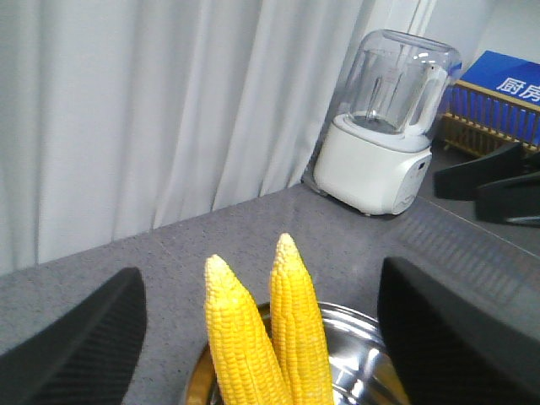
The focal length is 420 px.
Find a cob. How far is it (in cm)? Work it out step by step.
Pixel: (299, 339)
Opposite edges: (271, 325), (320, 317)
Span in the image = √((320 - 271)² + (325 - 317)²) = 50 px
Actual span ≈ 4.3 cm
Depth = focal length × actual span / span in the image = 420 × 4.3 / 50 = 36.1 cm
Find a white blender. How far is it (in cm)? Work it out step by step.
Pixel: (374, 159)
Opposite edges: (340, 104), (428, 137)
Span in the image = √((428 - 340)² + (137 - 104)²) = 94 px
Actual span ≈ 20.6 cm
Depth = focal length × actual span / span in the image = 420 × 20.6 / 94 = 92.0 cm
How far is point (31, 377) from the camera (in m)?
0.068
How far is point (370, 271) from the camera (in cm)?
73.2
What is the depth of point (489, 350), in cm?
7.3
